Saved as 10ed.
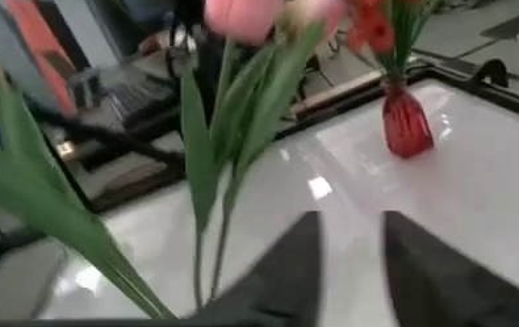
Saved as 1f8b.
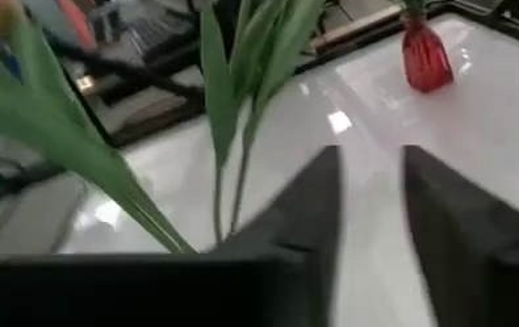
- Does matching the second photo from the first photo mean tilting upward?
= no
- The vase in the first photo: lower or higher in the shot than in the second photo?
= lower
